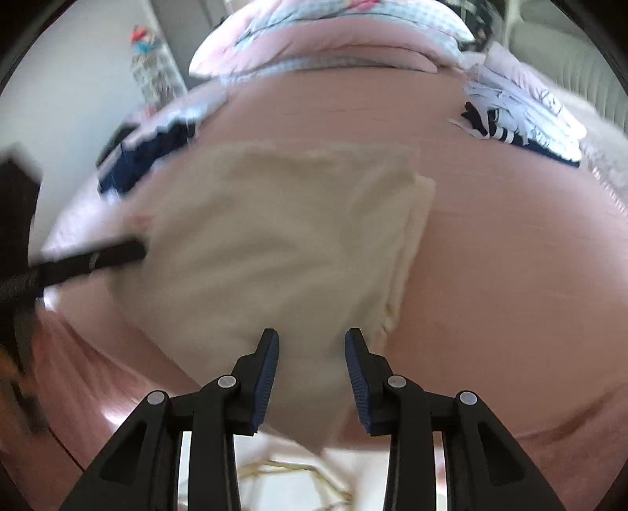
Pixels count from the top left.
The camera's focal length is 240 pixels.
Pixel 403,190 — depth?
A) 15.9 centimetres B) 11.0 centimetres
A
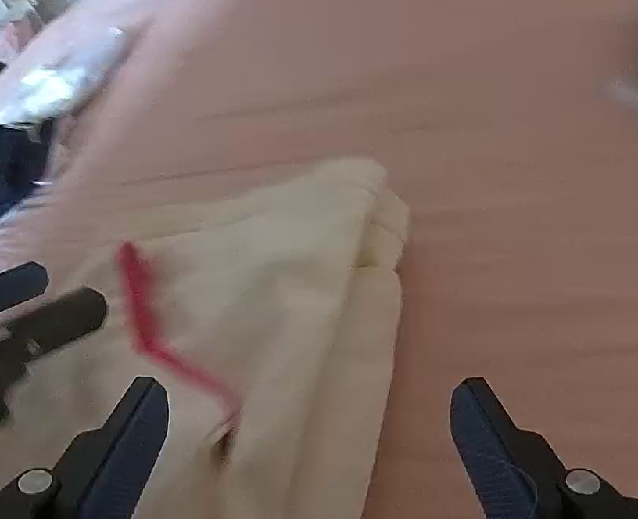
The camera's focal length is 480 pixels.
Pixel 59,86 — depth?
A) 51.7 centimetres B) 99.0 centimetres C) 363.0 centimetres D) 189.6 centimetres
A
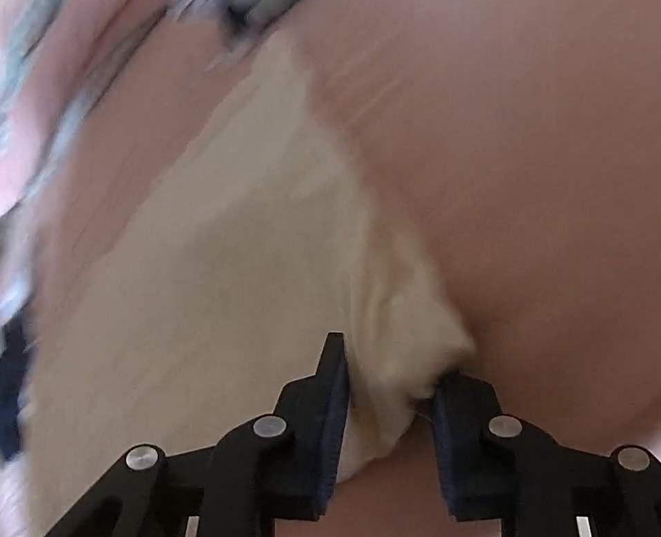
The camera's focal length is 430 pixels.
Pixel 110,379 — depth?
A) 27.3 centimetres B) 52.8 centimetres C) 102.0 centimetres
A
